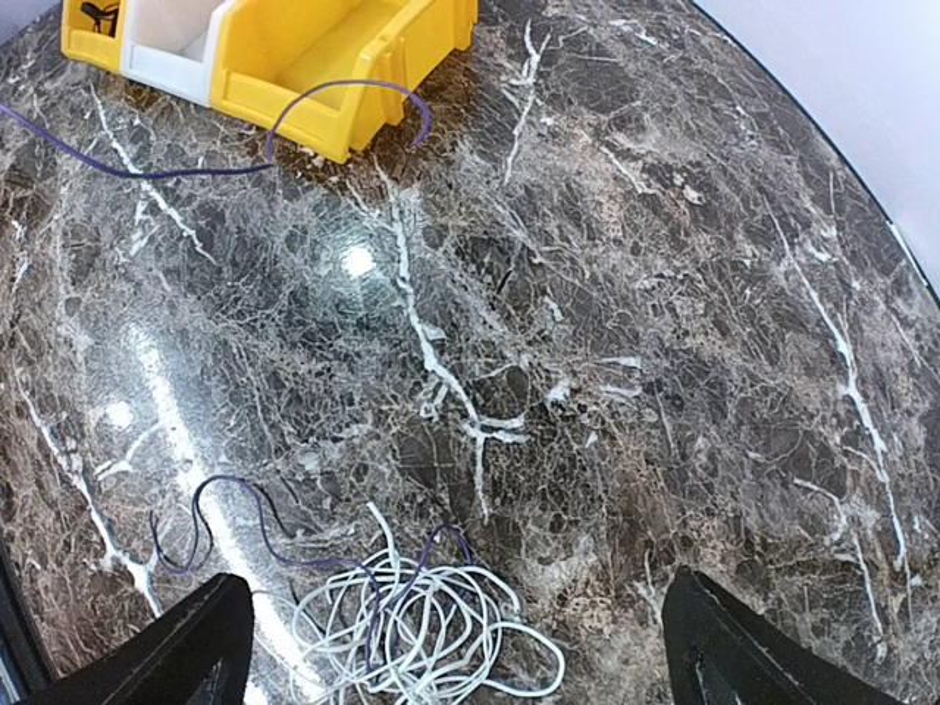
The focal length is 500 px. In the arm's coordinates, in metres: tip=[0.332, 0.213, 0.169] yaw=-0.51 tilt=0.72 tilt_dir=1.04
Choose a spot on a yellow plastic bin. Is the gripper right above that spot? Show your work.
Yellow plastic bin: at (282, 47)
Going straight down, the gripper lands at: (452, 539)
Error right in the image ~ -0.123 m
Error up in the image ~ 0.321 m
Image right, in the arm's axes = (cos(yaw), sin(yaw)) = (cos(-0.51), sin(-0.51)) = (0.873, -0.488)
Image up, in the arm's axes = (-sin(yaw), cos(yaw)) = (0.488, 0.873)
Move = error right * image right + error up * image up = -0.123 * (0.873, -0.488) + 0.321 * (0.488, 0.873) = (0.049, 0.340) m
Target = tip + move = (0.332, 0.213) + (0.049, 0.340) = (0.381, 0.553) m
Length of the move = sqrt(0.049**2 + 0.340**2) = 0.344 m
Lined up (within 0.02 m)? 0.344 >= 0.02, so no
